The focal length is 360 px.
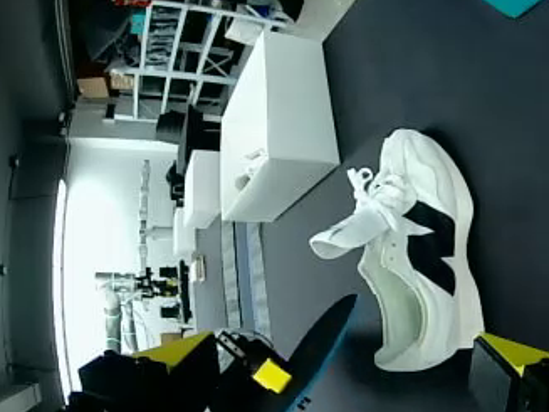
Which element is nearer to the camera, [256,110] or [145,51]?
[256,110]

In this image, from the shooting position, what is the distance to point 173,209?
4602 mm

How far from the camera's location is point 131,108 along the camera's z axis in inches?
193.81

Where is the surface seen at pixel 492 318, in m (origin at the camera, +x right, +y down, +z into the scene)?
(0.230, 0.124, 0.313)

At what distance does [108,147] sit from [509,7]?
17.632ft

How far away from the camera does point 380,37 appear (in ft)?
1.74

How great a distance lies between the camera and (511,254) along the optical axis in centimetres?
29.9

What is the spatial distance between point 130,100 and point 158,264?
8.306 ft

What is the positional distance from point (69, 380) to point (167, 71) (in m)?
4.21

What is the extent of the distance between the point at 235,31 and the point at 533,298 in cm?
368.1

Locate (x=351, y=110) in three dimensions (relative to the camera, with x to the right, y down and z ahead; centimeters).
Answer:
(13.5, -17.3, 60.8)

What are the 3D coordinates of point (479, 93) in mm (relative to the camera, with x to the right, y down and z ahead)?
(230, -133, 341)

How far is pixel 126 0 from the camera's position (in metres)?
2.72

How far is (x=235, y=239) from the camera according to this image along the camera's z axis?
1433mm

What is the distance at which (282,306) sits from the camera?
88.8 centimetres

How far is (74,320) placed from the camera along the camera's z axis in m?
4.11

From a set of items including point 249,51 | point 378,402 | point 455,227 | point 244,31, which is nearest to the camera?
point 455,227

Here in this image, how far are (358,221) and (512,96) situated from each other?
0.713 feet

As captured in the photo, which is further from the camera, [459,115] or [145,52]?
[145,52]

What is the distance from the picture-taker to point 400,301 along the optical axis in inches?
14.74

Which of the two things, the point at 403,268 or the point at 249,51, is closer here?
the point at 403,268

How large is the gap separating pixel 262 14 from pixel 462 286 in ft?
11.52

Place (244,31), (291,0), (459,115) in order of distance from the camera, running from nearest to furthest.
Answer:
(459,115) < (291,0) < (244,31)
